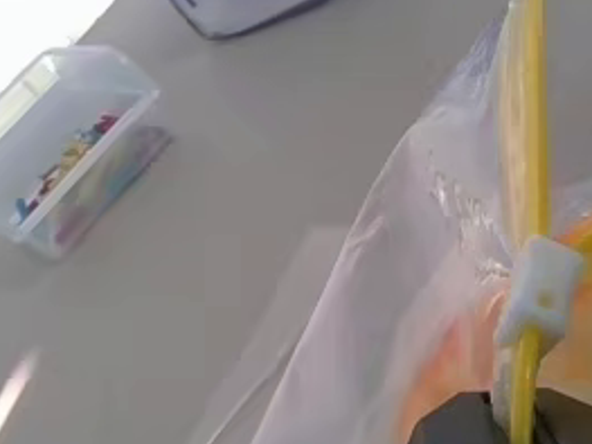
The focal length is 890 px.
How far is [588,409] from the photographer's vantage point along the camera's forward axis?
79mm

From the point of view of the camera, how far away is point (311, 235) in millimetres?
314

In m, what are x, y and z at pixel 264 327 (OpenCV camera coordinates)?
(-0.010, 0.035, 0.291)

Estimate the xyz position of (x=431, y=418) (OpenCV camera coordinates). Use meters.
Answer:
(0.012, 0.018, 0.080)

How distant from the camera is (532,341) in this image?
0.082 m

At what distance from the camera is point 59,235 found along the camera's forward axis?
0.431 m

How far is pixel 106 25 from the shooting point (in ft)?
2.150

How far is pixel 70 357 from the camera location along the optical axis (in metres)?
0.359

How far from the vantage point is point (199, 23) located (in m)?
0.505

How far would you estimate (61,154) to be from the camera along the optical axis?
47.1cm

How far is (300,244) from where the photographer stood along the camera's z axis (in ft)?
1.031
